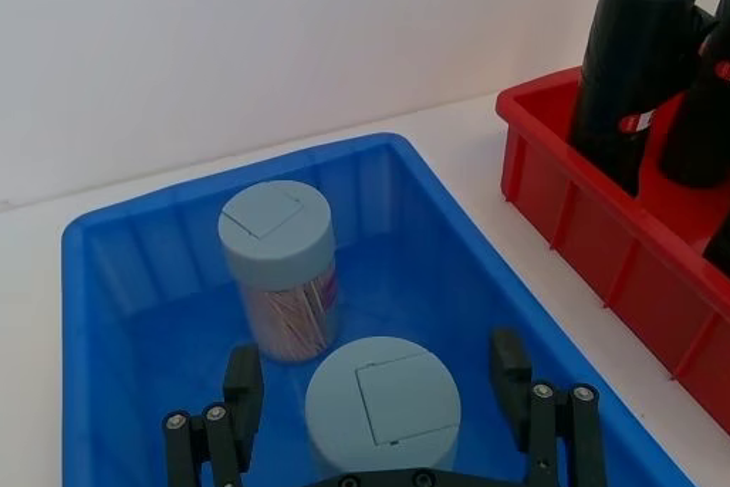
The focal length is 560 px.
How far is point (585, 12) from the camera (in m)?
0.453
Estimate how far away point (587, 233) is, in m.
0.297
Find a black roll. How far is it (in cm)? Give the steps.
Location: (648, 30)
Endpoints: (585, 55), (689, 84)
Apparent span = √((689 - 585)² + (84 - 55)²) = 108 px
Physical span ≈ 4.9 cm
Depth = focal length · physical span / apparent span = 560 · 4.9 / 108 = 25.4 cm
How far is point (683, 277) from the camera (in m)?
0.230
